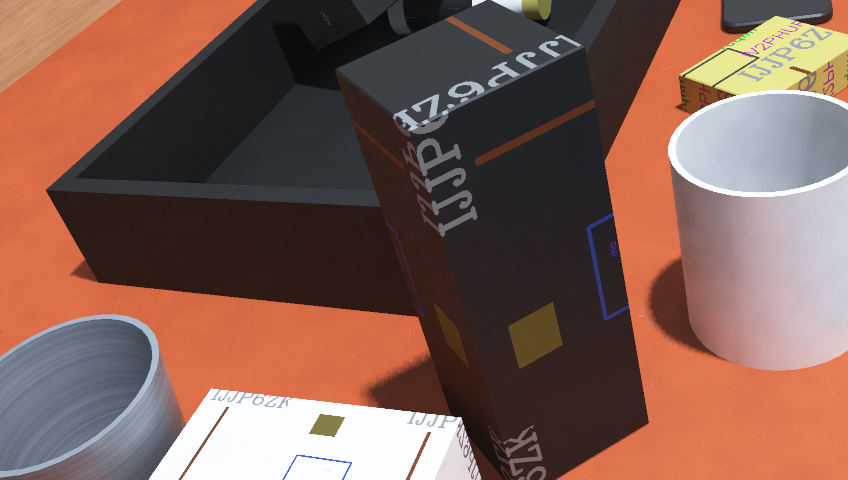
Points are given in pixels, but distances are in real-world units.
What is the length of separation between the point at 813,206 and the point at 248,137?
46.7 cm

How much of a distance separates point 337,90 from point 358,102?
43.1 centimetres

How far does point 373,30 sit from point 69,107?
11.33 inches

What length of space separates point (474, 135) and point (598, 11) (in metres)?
0.32

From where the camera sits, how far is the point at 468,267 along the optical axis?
353mm

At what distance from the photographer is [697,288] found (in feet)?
1.47

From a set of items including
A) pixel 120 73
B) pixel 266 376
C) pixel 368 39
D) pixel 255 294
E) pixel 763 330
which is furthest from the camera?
pixel 120 73

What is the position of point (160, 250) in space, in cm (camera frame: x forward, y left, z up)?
(59.7, 15.9, -0.6)

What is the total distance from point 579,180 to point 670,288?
0.17 m

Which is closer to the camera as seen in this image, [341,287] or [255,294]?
[341,287]

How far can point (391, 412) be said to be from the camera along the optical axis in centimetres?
37.9

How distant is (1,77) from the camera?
3.182ft

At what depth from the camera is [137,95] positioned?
0.88m

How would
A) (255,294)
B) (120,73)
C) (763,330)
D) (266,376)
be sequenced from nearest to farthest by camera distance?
(763,330) < (266,376) < (255,294) < (120,73)

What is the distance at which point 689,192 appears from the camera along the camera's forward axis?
0.42 meters

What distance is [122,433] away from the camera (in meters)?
0.38

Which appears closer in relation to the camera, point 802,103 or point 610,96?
point 802,103

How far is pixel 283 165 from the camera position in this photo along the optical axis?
0.70 m

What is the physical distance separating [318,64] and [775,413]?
1.699ft

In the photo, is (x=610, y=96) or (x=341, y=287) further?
(x=610, y=96)

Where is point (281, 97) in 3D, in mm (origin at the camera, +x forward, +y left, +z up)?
(792, 114, 114)

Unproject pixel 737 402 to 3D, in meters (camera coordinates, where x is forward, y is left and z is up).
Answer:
(0.437, -0.139, -0.072)

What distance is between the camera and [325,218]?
518 millimetres
